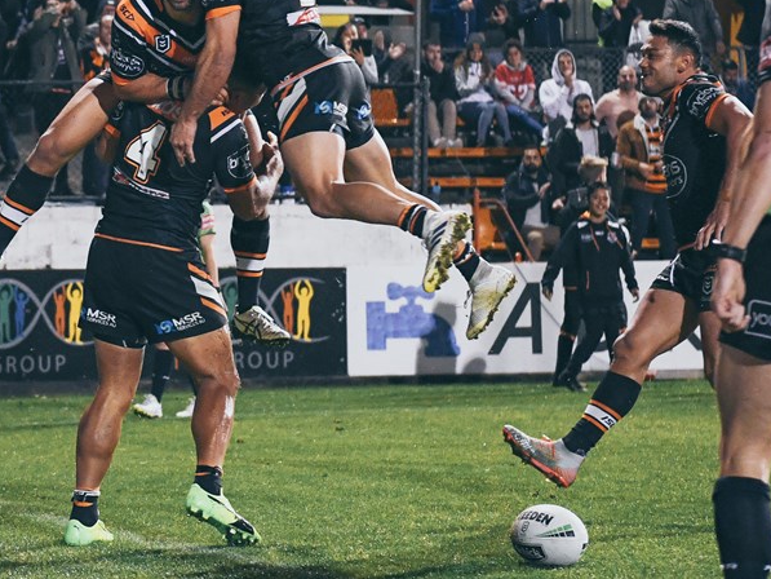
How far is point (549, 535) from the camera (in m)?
8.008
